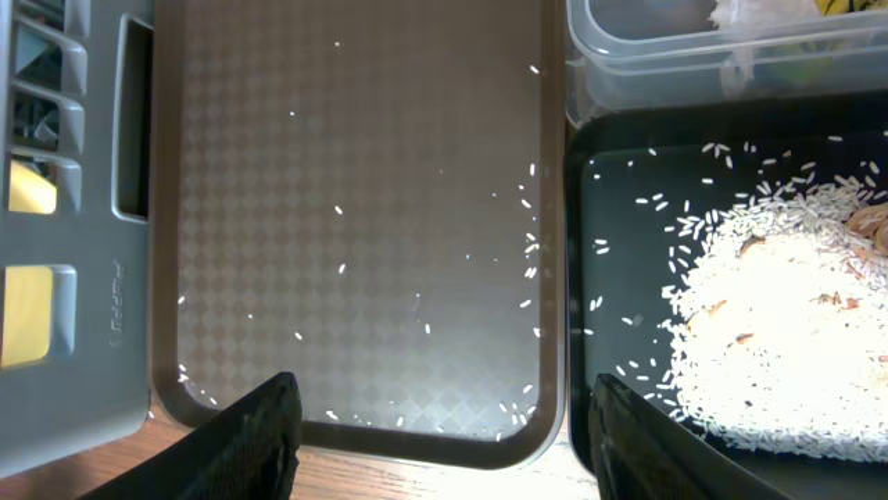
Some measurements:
Input: From the jaws, how far left or right is the black tray at pixel (x=625, y=275)?
Output: The horizontal offset in the image from the tool tip to the black tray at pixel (x=625, y=275) is 105mm to the right.
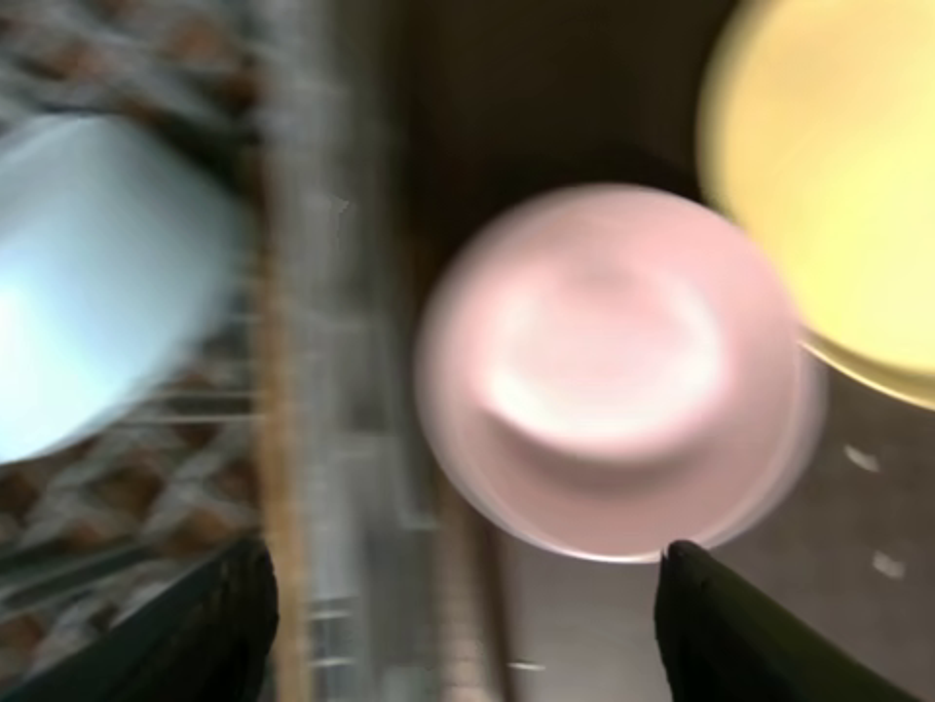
Input: From the jaws, how far left or right is the yellow plate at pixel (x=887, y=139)?
Output: The horizontal offset in the image from the tool tip to the yellow plate is 163mm to the right.
